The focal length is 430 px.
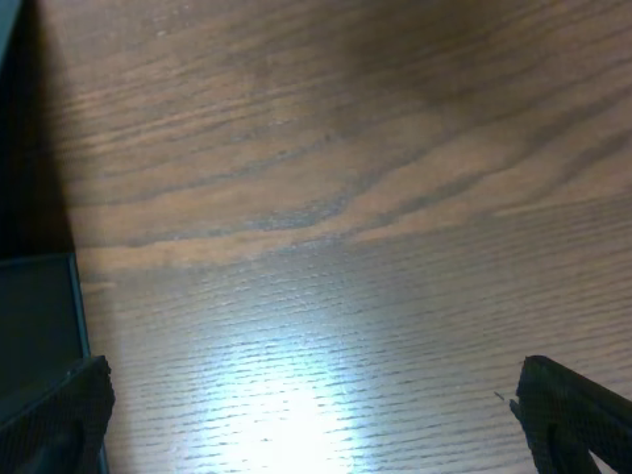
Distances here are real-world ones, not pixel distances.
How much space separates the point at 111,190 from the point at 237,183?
0.251 ft

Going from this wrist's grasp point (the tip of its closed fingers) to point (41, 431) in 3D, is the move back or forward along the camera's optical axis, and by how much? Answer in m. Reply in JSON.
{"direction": "back", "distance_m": 0.024}

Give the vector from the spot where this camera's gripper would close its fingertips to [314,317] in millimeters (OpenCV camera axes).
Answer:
(0, 10, 142)

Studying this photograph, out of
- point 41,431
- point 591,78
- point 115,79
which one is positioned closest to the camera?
point 41,431

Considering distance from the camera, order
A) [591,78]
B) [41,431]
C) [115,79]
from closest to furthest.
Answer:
[41,431] → [591,78] → [115,79]

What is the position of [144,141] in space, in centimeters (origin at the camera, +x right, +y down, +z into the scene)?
(-9.8, -5.4, 24.1)

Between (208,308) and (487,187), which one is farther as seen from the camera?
(208,308)

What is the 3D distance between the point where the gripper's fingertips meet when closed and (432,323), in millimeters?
149

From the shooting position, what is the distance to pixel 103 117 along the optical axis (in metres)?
0.24

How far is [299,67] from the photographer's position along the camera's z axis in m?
0.23

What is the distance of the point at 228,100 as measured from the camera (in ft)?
0.77

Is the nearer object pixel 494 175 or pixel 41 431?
pixel 41 431

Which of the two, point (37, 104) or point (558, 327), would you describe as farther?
point (37, 104)

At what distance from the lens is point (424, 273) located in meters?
0.23

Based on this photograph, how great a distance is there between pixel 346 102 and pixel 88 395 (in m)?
0.18

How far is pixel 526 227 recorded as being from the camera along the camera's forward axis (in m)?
0.22

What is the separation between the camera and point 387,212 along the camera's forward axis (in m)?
0.23

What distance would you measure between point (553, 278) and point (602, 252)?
1.05 inches

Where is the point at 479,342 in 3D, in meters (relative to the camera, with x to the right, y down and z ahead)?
(0.087, 0.056, 0.227)

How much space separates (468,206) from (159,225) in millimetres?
170

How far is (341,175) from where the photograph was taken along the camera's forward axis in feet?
0.75

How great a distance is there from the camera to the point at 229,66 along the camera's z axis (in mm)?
232

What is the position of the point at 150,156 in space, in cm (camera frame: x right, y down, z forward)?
(-9.4, -4.6, 24.2)

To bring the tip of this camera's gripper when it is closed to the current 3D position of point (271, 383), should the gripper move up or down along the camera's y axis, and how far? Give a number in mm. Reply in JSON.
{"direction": "down", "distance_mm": 49}

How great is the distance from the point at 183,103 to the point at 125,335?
0.458 ft

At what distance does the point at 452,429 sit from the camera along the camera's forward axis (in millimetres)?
233

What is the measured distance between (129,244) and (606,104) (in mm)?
264
